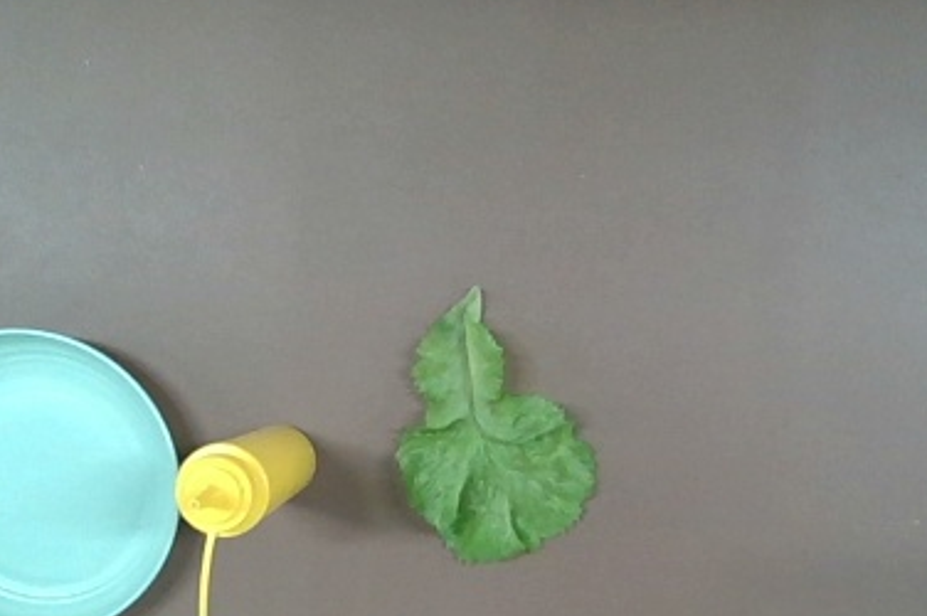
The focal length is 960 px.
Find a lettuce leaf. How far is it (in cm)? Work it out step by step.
Pixel: (499, 466)
Edges: (417, 358), (546, 538)
Size in the image = √((546 − 417)² + (538 − 358)²) = 221 px
True size ≈ 14.1 cm
Distance = focal length × true size / size in the image = 960 × 14.1 / 221 = 61.2 cm
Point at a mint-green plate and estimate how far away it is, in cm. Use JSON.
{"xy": [23, 452], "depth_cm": 61.3}
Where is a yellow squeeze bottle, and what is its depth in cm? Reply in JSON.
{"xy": [230, 484], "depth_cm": 46.6}
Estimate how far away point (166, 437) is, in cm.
59.4
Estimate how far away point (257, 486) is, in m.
0.477
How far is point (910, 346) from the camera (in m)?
0.600
